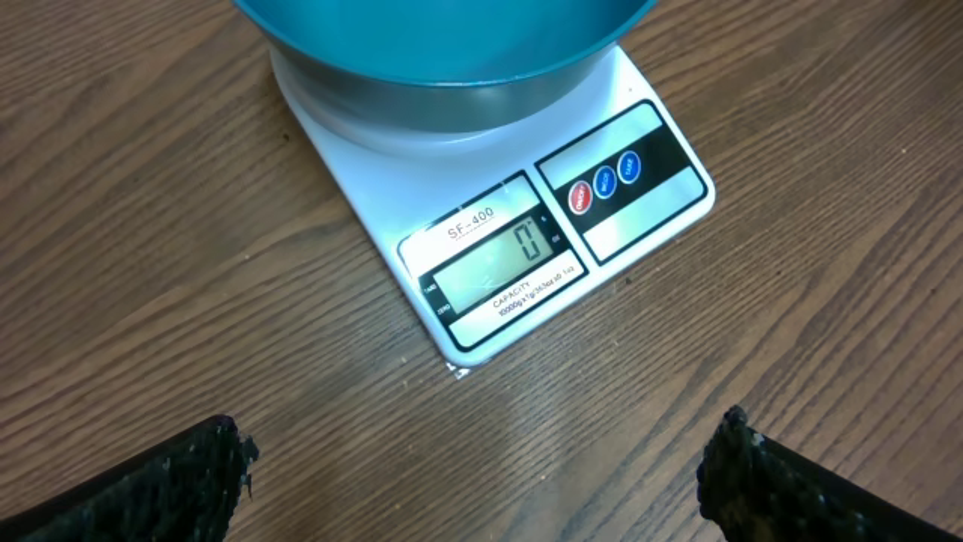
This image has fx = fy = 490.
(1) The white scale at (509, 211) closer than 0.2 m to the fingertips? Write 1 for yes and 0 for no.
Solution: 1
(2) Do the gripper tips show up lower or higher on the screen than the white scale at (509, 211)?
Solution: lower
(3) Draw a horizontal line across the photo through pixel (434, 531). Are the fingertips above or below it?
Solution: above
